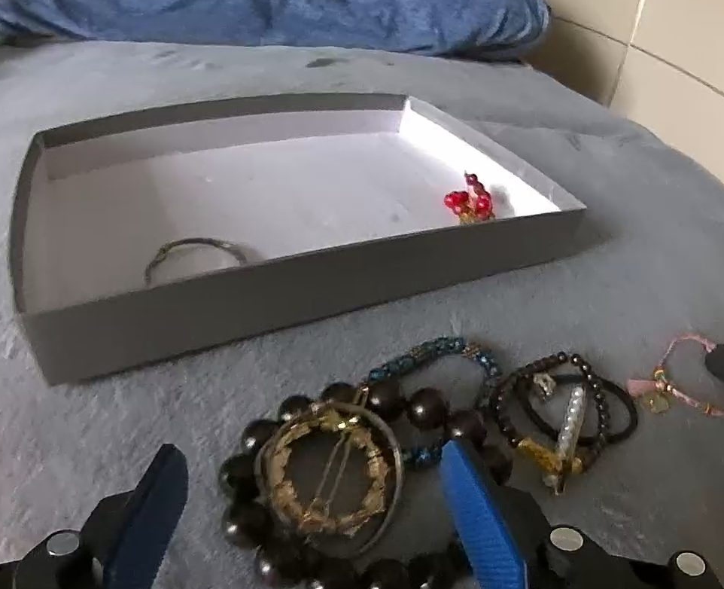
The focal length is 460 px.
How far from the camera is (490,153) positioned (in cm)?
31.7

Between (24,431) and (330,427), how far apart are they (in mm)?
106

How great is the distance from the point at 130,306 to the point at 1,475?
0.073 m

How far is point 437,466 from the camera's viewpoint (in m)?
0.146

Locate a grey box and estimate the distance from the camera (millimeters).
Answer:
(242,318), 164 millimeters

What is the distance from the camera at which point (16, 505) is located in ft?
0.334

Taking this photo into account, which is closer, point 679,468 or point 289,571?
point 289,571

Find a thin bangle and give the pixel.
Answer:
(195, 256)

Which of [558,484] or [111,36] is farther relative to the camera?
[111,36]

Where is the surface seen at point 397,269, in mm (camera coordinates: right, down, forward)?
(15, -11, 193)

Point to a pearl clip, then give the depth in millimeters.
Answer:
(563, 418), 172 millimeters

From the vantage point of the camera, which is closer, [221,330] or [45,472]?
[45,472]

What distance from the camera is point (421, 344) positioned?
192 millimetres

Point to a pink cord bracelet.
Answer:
[683, 389]

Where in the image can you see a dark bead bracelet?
(316, 565)

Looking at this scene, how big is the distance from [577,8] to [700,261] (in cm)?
154.7

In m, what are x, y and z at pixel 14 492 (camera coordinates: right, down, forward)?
(-0.107, 0.060, 0.104)

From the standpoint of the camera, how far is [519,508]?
0.260 feet

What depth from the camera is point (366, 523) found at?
0.125 meters

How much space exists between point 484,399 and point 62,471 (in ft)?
0.495

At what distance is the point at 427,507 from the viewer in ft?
0.439

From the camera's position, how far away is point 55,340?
0.124 m
